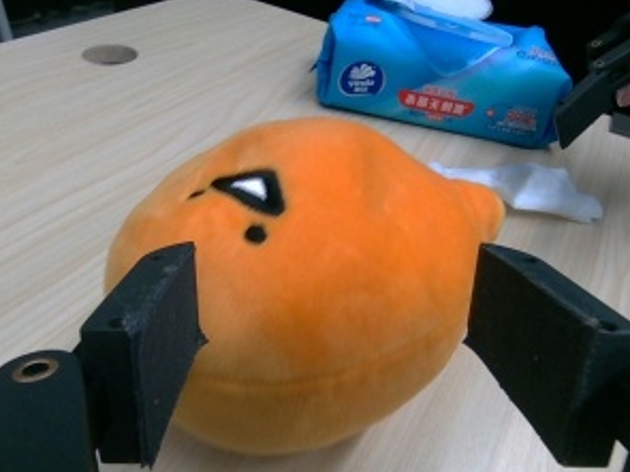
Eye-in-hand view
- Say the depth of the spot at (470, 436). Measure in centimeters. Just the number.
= 19.6
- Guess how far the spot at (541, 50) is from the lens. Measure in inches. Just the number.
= 14.7
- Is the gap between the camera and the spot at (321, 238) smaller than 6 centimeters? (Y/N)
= N
